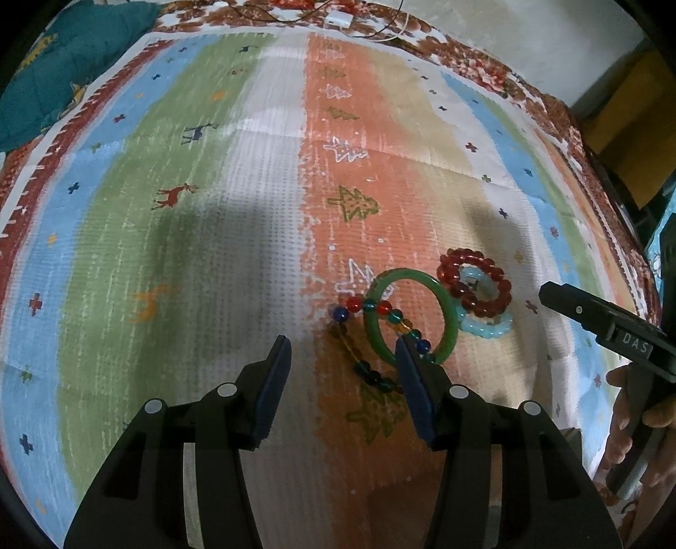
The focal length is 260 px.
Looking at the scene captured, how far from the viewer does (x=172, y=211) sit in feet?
0.503

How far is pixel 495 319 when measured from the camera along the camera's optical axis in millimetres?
197

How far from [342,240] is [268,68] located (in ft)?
0.981

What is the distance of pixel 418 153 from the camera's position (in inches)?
10.18

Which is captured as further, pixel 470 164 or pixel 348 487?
pixel 470 164

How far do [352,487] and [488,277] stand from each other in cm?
20.3

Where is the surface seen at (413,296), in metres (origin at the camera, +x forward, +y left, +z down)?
(0.182, -0.051, 0.013)

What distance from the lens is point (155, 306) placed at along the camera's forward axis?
0.128m

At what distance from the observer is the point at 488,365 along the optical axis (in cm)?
17.8

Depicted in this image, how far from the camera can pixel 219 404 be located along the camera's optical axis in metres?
0.066

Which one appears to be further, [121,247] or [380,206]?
[380,206]

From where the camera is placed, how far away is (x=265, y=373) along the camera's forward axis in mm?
84

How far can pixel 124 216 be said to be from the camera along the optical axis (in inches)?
5.53

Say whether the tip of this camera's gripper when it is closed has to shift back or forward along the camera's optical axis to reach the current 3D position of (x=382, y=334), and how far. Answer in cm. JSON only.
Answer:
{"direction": "forward", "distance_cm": 3.4}

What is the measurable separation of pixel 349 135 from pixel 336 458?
0.275m

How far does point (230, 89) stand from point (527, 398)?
451 millimetres

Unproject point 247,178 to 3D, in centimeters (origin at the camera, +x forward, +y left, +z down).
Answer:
(18.2, 7.4, -7.9)

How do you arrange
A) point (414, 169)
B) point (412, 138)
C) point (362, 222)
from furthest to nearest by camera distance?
1. point (412, 138)
2. point (414, 169)
3. point (362, 222)

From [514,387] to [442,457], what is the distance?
9.2 cm

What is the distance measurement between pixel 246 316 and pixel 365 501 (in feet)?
0.451

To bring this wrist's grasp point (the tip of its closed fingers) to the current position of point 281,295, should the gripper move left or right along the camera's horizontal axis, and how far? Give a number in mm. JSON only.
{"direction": "left", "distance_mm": 37}

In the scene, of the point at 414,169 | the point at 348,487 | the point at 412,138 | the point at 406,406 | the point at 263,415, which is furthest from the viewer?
the point at 412,138

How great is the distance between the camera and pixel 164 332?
124 millimetres

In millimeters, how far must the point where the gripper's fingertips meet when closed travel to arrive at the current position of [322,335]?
25

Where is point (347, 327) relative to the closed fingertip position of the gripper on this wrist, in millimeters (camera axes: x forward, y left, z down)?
(29, -3, -5)

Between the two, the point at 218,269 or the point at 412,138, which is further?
the point at 412,138

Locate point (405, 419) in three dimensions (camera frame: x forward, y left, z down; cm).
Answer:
(14.5, -4.0, 9.0)
